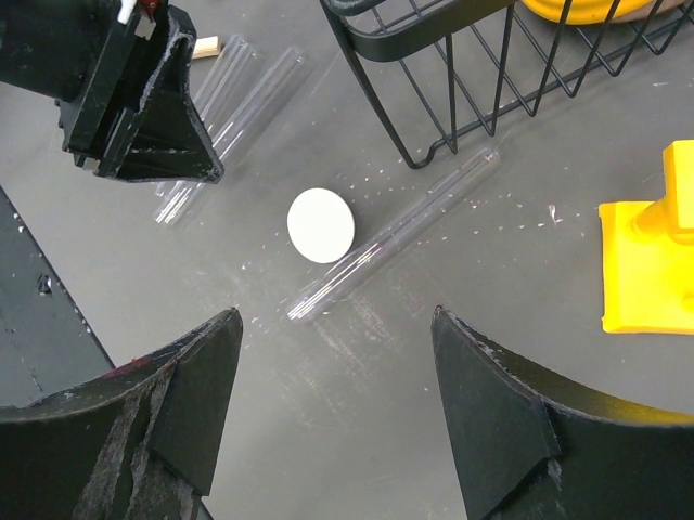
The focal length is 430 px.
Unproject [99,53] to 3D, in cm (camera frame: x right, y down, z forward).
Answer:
(-11.5, -9.8, 19.6)

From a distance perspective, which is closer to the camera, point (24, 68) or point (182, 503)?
point (182, 503)

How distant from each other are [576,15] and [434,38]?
0.159 m

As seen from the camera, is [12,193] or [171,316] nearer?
[171,316]

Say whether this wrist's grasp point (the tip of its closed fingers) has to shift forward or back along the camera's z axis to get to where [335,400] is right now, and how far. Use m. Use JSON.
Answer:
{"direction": "forward", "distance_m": 0.138}

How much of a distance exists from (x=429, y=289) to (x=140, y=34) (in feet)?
0.704

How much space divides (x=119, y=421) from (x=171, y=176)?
0.237 metres

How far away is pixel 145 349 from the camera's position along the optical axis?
0.335 meters

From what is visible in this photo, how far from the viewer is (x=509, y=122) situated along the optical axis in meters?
0.290

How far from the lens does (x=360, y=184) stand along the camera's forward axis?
0.312 m

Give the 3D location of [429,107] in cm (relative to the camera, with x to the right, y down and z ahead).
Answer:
(6.0, -11.3, 30.6)

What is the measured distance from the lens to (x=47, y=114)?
1.364 feet

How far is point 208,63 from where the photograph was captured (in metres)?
0.371

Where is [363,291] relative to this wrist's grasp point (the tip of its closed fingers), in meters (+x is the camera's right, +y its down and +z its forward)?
(0.015, 0.000, 0.147)

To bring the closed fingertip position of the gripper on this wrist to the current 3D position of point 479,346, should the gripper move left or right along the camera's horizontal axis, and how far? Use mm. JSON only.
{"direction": "right", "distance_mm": 37}

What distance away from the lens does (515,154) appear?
28.5 cm

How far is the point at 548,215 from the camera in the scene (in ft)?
0.894

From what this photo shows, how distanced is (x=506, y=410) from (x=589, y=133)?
257 mm

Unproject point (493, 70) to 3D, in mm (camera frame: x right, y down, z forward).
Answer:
(104, -136, 297)

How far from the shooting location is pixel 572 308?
0.259m

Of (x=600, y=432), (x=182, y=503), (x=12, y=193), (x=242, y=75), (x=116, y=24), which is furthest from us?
(x=12, y=193)

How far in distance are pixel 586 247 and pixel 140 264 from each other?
333 millimetres

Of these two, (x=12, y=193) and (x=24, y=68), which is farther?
(x=12, y=193)

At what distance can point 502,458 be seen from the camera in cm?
8.4

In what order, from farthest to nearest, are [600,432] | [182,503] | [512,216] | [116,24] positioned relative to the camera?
[512,216] → [116,24] → [182,503] → [600,432]

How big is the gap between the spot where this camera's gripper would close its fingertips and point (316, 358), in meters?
0.156

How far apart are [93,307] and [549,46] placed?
40.6 centimetres
